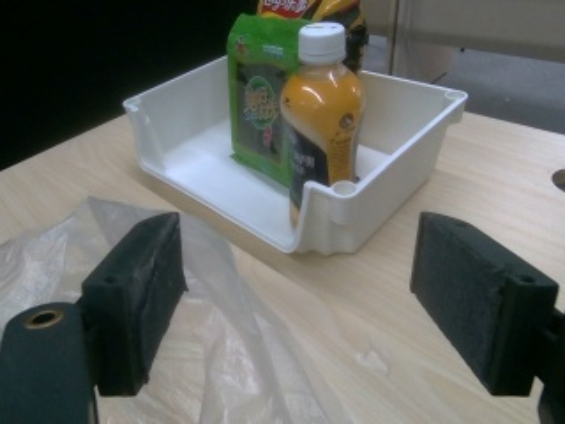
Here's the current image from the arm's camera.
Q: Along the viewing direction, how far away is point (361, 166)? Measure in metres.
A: about 0.416 metres
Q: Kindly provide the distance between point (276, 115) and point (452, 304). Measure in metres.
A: about 0.302 metres
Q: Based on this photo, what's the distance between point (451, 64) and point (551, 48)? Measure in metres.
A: about 0.844 metres
